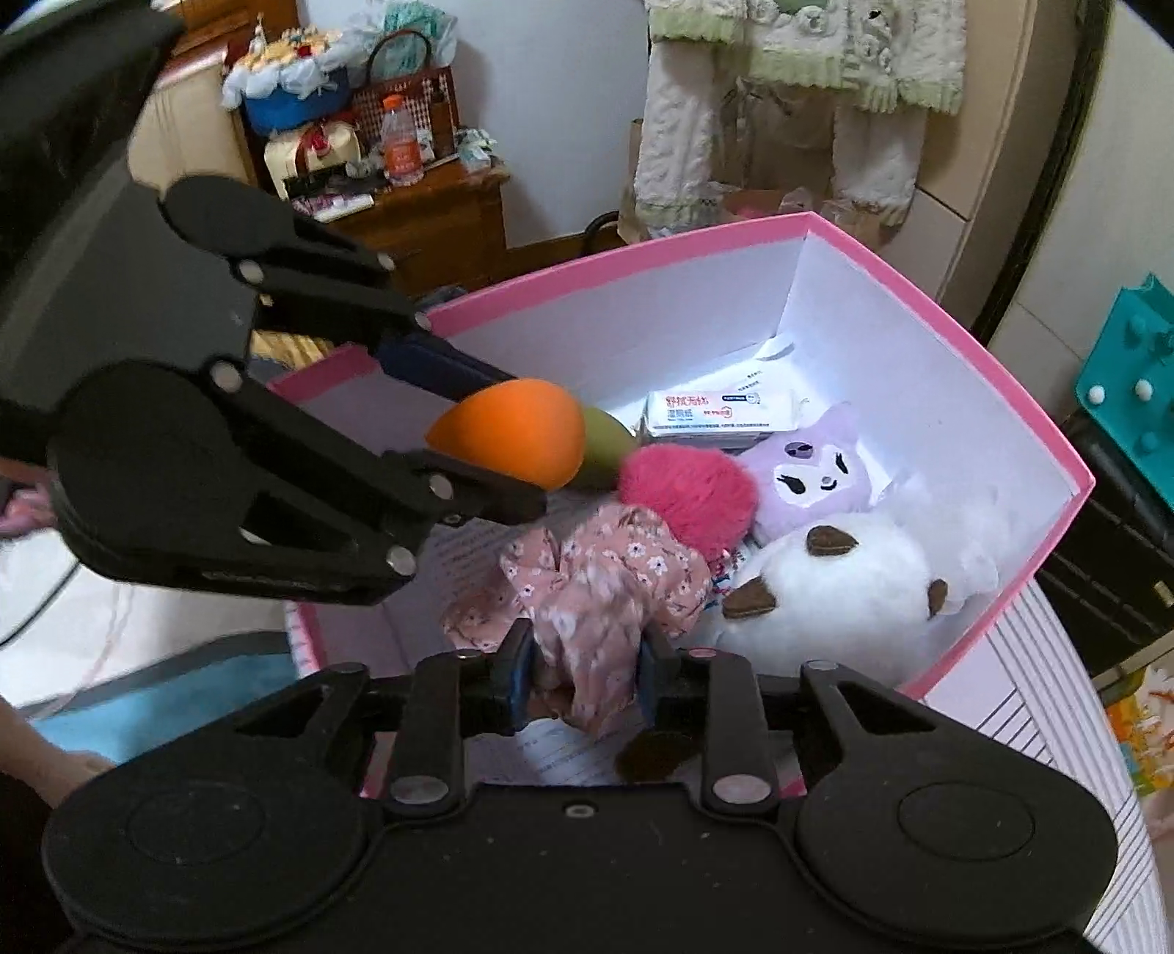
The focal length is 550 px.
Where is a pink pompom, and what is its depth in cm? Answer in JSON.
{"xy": [690, 492], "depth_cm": 22.2}
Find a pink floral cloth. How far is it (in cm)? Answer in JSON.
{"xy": [602, 580], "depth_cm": 13.3}
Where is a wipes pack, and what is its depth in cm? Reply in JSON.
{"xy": [720, 412], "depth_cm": 25.8}
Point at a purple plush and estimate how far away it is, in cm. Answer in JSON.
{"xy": [815, 470], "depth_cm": 24.3}
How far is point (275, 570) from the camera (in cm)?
9.6
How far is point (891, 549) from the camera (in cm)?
16.2
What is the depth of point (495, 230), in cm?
93.2
